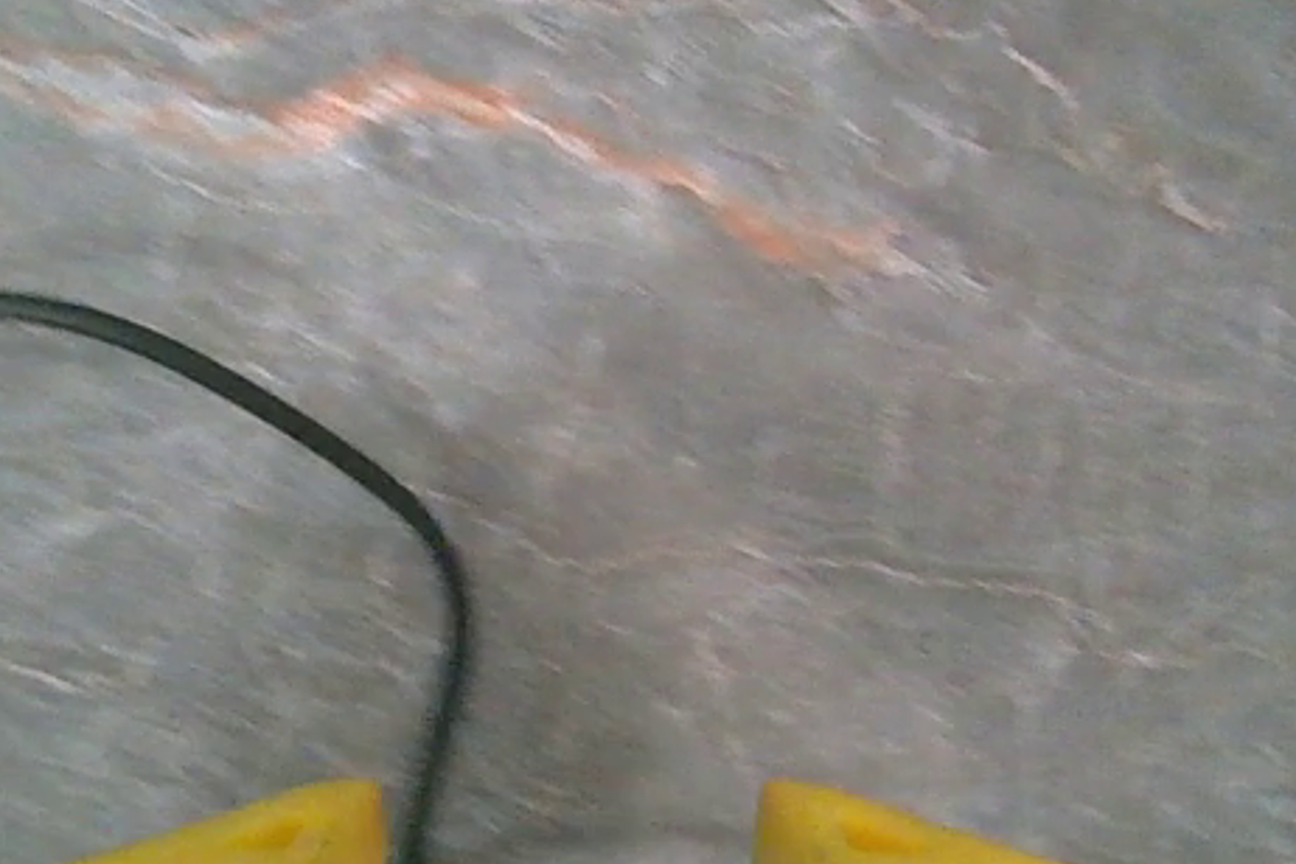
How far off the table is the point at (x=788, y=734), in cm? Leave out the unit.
0.0
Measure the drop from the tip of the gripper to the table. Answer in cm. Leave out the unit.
5.3
